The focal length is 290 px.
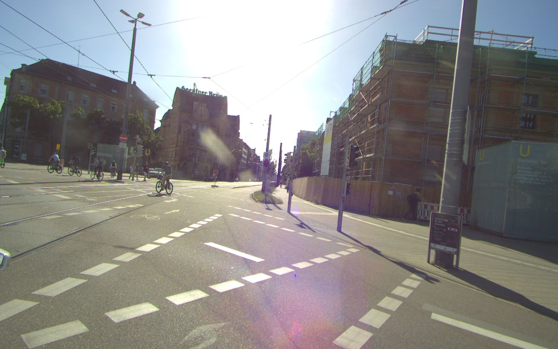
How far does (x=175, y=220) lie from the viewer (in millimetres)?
8528

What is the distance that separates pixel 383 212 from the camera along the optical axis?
17560mm

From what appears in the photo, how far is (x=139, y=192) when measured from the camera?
16362mm

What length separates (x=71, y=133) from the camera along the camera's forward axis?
52.0 meters

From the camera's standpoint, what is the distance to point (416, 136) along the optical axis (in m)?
21.3

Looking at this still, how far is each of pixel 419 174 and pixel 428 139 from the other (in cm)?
296

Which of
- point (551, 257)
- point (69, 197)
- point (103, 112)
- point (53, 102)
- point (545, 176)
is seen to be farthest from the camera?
point (103, 112)

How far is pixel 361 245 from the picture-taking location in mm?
8627

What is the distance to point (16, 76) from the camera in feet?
171

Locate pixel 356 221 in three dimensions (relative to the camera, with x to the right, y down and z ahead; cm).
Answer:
(366, 181, 1377)

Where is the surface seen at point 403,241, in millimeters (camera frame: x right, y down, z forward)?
(4153, 1931, 9663)

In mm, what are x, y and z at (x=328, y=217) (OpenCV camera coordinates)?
(2412, 1705, 14291)

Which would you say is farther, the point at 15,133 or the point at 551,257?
the point at 15,133

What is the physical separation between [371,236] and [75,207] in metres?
9.67

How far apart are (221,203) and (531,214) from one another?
569 inches

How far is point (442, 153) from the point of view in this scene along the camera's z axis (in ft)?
70.6

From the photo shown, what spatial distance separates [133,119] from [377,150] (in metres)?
49.9

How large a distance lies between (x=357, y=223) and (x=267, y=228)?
546cm

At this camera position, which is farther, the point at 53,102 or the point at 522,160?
the point at 53,102

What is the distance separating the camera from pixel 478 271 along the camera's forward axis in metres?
6.81

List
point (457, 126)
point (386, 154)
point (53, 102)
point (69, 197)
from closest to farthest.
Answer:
point (457, 126), point (69, 197), point (386, 154), point (53, 102)

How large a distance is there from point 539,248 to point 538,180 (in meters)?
3.37

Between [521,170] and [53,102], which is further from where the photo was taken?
[53,102]
